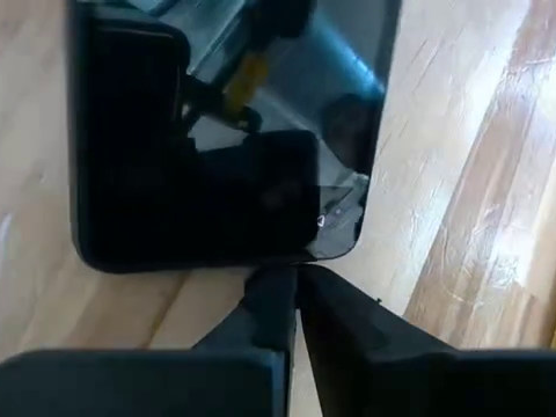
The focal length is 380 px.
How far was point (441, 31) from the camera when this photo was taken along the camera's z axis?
101mm

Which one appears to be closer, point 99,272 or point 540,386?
point 540,386

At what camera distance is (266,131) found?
84 millimetres

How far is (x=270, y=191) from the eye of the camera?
8.6cm

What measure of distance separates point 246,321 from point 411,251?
2.15 inches

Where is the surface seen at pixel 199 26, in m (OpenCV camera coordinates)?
(-0.016, -0.038, 0.077)

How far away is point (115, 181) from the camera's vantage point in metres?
0.074

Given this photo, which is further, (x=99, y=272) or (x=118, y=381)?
(x=99, y=272)

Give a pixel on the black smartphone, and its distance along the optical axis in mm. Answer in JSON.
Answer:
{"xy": [227, 127], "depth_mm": 81}

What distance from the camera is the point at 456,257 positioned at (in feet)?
0.356

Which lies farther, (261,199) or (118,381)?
(261,199)

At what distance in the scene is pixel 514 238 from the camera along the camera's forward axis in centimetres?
11.7

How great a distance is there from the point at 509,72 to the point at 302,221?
0.269ft

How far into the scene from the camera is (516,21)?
11.7 cm

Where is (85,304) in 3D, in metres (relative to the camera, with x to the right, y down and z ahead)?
(-0.037, 0.019, 0.071)

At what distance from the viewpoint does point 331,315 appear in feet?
0.237

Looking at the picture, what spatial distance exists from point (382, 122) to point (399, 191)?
0.018 metres

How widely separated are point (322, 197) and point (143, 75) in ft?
0.155
